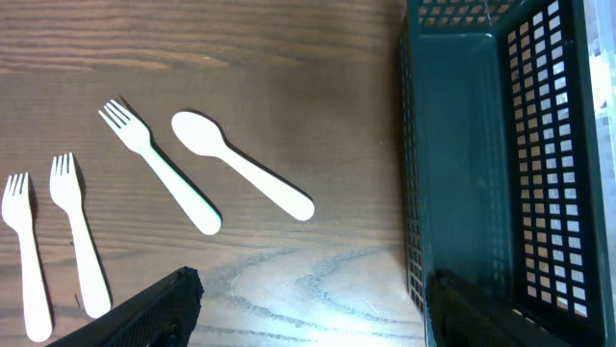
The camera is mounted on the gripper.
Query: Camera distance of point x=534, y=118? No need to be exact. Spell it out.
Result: Twenty-seven centimetres
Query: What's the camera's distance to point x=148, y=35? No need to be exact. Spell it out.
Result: Thirty-one centimetres
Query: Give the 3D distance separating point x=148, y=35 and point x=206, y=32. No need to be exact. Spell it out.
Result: Six centimetres
